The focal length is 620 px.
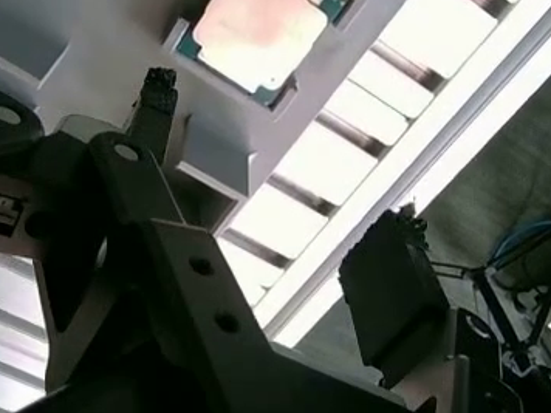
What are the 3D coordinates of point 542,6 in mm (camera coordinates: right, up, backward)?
(112, 84, -267)

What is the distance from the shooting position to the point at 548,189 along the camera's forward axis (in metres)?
1.326

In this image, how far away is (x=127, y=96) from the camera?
27.0 cm

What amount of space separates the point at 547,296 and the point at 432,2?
0.965 meters

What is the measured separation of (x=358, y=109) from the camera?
287 mm

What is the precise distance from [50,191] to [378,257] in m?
0.080

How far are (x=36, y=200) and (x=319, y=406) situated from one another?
0.055 m

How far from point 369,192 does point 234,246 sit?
75 millimetres

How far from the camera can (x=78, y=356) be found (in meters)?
0.098

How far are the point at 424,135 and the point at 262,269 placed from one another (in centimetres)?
11.0

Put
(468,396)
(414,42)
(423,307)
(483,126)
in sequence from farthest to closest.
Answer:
(483,126) > (414,42) > (423,307) > (468,396)

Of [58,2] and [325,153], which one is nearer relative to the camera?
[58,2]

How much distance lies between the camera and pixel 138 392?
2.80 inches

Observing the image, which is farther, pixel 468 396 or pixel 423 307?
pixel 423 307

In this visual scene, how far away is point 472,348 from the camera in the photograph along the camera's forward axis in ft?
0.374

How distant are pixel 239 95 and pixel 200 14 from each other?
0.119 feet

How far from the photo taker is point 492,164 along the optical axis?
1.291m

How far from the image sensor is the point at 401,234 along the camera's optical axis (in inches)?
5.72

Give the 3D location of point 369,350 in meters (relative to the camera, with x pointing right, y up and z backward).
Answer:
(0.020, -0.031, -0.134)

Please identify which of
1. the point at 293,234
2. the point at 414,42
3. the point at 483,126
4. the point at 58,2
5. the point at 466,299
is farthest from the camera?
the point at 466,299

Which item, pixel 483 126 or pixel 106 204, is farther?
pixel 483 126

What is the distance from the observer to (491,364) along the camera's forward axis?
11.2cm

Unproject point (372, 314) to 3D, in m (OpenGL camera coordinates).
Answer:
(0.021, -0.024, -0.139)
